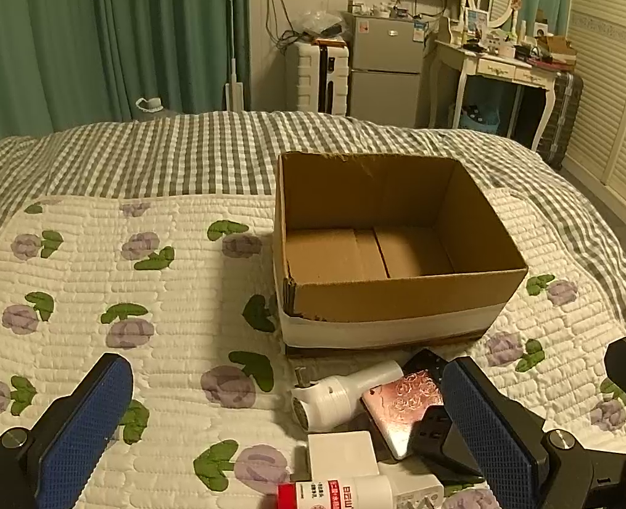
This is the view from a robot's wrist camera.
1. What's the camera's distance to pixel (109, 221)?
around 43.9 centimetres
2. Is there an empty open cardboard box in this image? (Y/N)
Y
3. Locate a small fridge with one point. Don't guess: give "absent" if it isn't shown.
(383, 70)
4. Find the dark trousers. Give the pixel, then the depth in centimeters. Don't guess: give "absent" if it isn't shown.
absent
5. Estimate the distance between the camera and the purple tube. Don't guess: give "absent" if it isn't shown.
absent
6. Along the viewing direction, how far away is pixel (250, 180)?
around 51.6 centimetres
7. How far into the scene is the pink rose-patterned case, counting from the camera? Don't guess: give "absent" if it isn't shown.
around 29.1 centimetres
